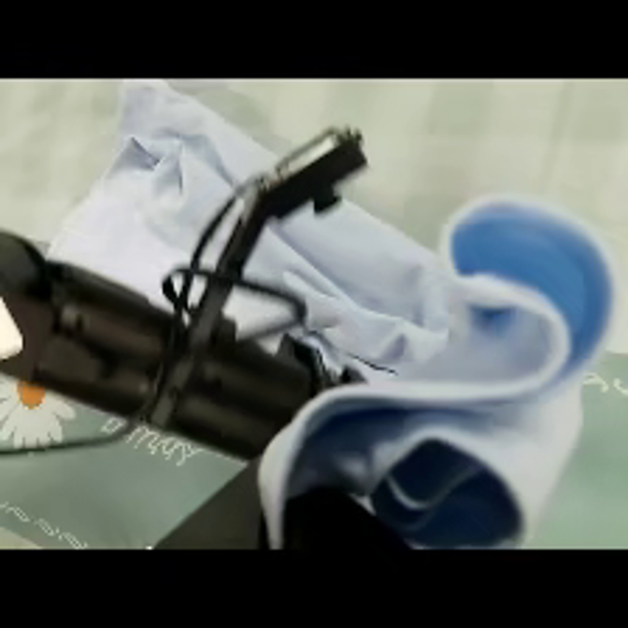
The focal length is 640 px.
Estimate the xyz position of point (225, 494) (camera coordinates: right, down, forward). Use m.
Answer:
(-0.012, 0.037, 0.163)

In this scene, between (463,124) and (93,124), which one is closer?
(463,124)

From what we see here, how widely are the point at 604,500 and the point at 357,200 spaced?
0.24 meters

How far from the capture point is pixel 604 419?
0.36 metres

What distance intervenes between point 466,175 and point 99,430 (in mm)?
357

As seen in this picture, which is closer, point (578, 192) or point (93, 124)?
point (578, 192)

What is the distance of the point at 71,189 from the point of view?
59.2 cm

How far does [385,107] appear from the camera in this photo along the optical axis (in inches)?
17.32

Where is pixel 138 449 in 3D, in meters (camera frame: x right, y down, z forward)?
(-0.110, 0.083, 0.528)

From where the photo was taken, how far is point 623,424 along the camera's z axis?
0.36 m

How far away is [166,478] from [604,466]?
0.31 meters

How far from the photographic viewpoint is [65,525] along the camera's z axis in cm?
56.2

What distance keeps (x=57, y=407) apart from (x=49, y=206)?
19.1 centimetres

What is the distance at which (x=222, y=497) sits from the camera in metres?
0.16

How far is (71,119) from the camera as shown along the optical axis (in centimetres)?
59.8

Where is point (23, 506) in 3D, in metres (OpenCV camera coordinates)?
(-0.227, 0.144, 0.589)

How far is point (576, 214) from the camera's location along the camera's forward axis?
0.38 m

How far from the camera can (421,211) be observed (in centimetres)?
42.2

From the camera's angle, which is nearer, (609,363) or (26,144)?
(609,363)

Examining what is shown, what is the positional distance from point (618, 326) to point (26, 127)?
1.800 ft

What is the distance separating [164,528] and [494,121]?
1.242ft
